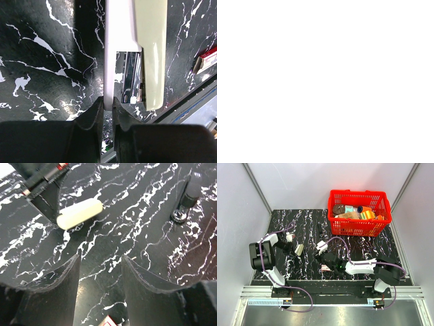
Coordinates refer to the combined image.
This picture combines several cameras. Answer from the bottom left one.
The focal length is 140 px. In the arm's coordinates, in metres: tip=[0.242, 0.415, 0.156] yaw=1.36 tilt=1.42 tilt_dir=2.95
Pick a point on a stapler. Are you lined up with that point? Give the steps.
Stapler: pixel (190, 195)
Going straight down, the gripper lands at: (108, 289)
Offset right in the picture ≈ 0.169 m
Offset up in the picture ≈ 0.157 m
Picture right, in the arm's axes = (cos(yaw), sin(yaw)) = (cos(1.36), sin(1.36)) = (0.209, 0.978)
Picture up, in the arm's axes = (-sin(yaw), cos(yaw)) = (-0.978, 0.209)
Move = offset right × picture right + offset up × picture up = 0.169 × (0.209, 0.978) + 0.157 × (-0.978, 0.209) = (-0.118, 0.198) m
Target = tip + move = (0.242, 0.415) + (-0.118, 0.198) = (0.124, 0.613) m
Distance to move = √((-0.118)² + 0.198²) = 0.230 m
Lined up (within 0.02 m)? 0.230 ≥ 0.02, so no
